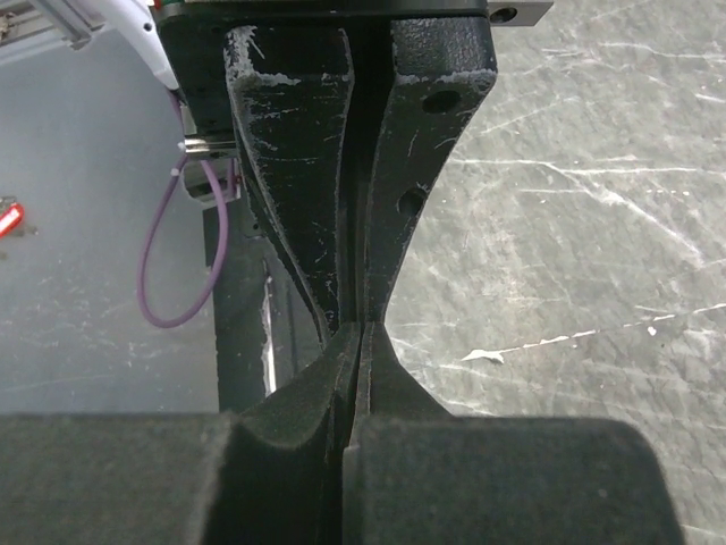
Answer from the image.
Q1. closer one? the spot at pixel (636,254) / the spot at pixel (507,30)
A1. The spot at pixel (636,254), by the look of it.

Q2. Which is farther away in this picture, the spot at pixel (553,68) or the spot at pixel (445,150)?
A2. That would be the spot at pixel (553,68).

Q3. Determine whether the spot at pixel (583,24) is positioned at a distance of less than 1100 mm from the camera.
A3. yep

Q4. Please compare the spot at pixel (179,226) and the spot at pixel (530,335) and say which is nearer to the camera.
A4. Should be the spot at pixel (530,335).

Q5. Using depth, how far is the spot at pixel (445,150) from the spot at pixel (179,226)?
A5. Close to 465 mm.

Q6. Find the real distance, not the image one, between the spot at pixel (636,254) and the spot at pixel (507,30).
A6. About 274 mm.

